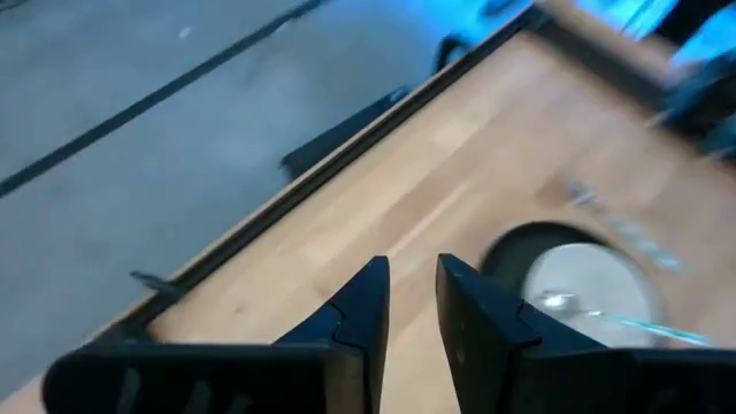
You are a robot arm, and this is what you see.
Let me know how far beyond the spot at 470,248 the spot at 634,152 sits along the viewing direction. Answer: Roughly 0.087 m farther from the camera.
What distance is the spot at 211,239 from the camera at? Answer: 1.463 m from the camera.
Give me the depth of the spot at 259,258. Answer: I'd estimate 0.542 m.
